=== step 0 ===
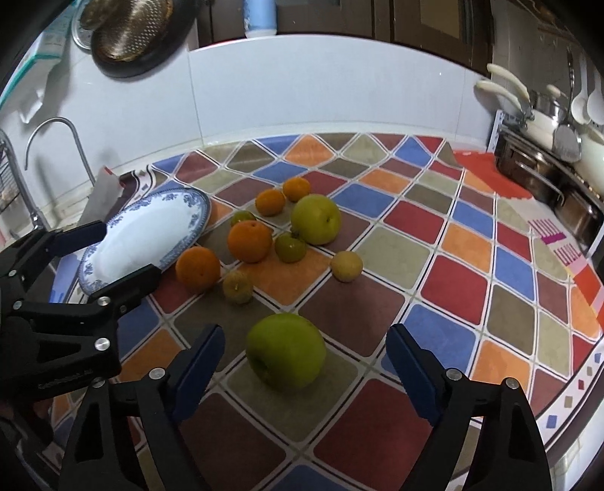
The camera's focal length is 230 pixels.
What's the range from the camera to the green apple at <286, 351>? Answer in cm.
around 11.7cm
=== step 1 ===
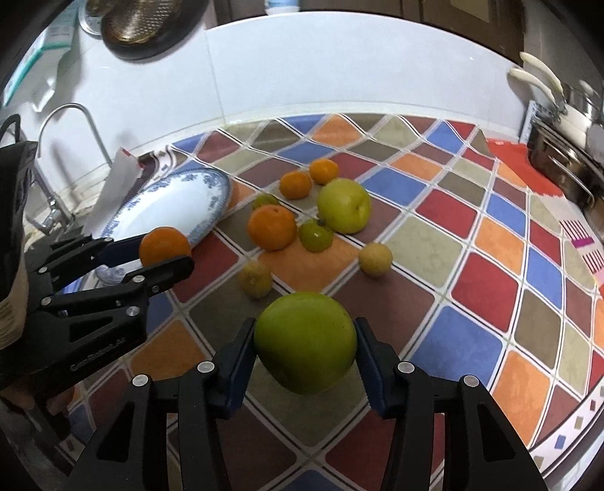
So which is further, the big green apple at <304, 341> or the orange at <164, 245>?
the orange
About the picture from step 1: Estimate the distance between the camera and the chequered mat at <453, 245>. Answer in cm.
around 19.7cm
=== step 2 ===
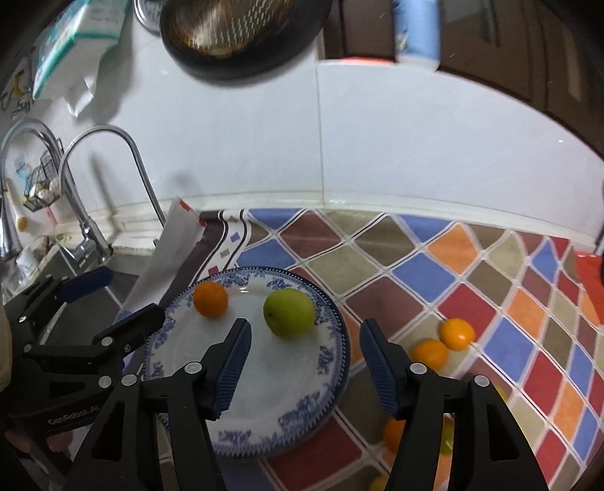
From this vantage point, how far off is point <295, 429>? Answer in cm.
around 14.7cm
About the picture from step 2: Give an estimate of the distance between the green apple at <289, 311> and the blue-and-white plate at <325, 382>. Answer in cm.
around 6.9cm
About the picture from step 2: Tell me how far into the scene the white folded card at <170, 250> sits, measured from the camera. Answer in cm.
around 29.6cm
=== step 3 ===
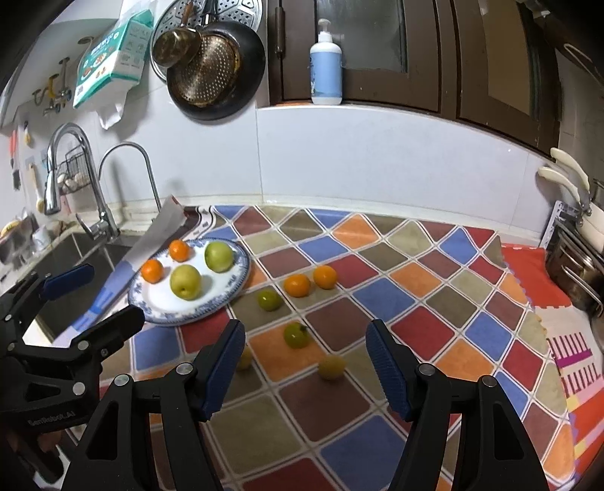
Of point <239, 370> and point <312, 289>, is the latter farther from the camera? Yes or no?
yes
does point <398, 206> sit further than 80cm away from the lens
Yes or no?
no
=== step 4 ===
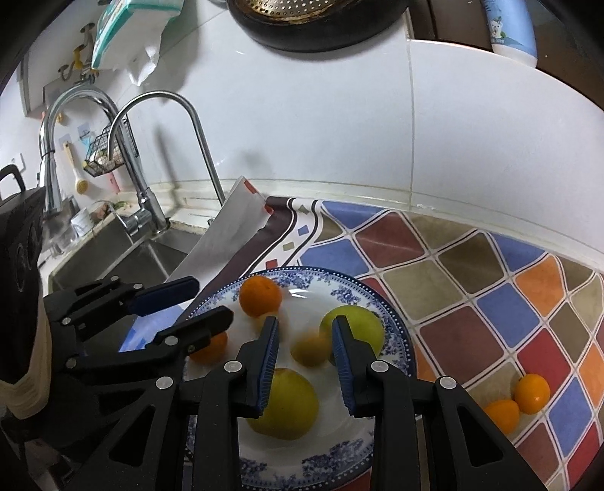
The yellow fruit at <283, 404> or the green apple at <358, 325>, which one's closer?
the yellow fruit
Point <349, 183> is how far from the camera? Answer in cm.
around 28.9cm
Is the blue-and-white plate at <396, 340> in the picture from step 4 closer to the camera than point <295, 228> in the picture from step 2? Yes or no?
yes
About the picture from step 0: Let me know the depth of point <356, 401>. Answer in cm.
around 13.1cm
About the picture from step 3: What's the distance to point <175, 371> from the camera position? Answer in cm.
around 6.9cm
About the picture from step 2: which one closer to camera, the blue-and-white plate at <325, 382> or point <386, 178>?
the blue-and-white plate at <325, 382>
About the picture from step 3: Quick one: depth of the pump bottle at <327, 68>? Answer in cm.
around 31.1cm
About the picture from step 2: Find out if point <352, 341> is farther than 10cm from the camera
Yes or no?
yes
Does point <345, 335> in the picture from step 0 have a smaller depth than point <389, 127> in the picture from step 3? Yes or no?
yes
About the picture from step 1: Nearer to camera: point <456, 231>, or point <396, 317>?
point <396, 317>
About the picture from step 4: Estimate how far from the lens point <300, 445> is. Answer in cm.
around 12.3cm
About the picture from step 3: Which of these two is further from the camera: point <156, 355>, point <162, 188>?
point <162, 188>
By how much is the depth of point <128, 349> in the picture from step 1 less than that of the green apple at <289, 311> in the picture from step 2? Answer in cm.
12.2cm
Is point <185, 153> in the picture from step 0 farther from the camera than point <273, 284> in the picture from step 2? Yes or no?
yes
